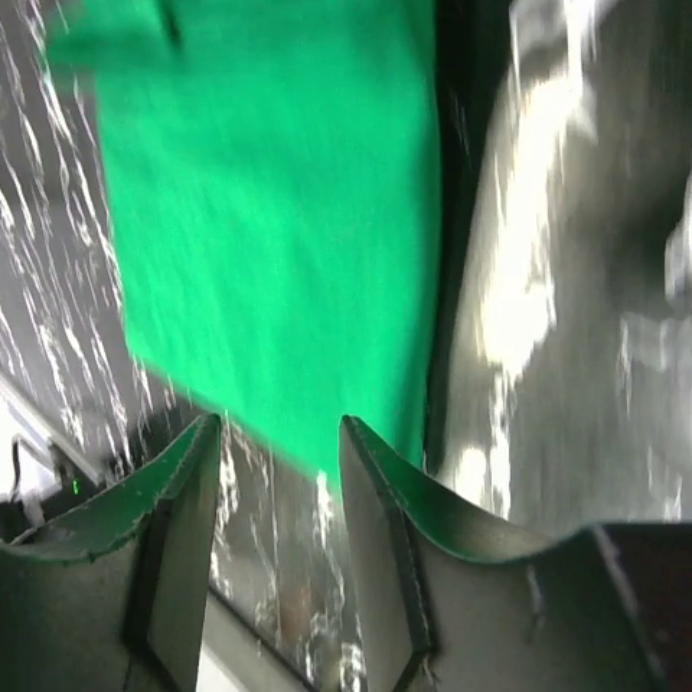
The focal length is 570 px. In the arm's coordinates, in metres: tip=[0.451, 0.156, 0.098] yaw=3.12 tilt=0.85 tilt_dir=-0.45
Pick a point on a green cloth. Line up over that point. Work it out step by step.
Green cloth: pixel (271, 150)
Spot straight below the gripper: (455, 315)
Gap right in the picture ≈ -0.071 m
Gap up in the picture ≈ 0.049 m
Picture right, in the arm's axes = (cos(yaw), sin(yaw)) = (cos(3.12), sin(3.12)) = (-1.000, 0.022)
Picture up, in the arm's axes = (-sin(yaw), cos(yaw)) = (-0.022, -1.000)
Move = gap right × picture right + gap up × picture up = -0.071 × (-1.000, 0.022) + 0.049 × (-0.022, -1.000) = (0.070, -0.051) m
Goal = tip + move = (0.451, 0.156) + (0.070, -0.051) = (0.521, 0.105) m
Distance to move = √(0.070² + (-0.051)²) = 0.087 m
Lined up before moving (within 0.02 m)? 0.087 ≥ 0.02, so no
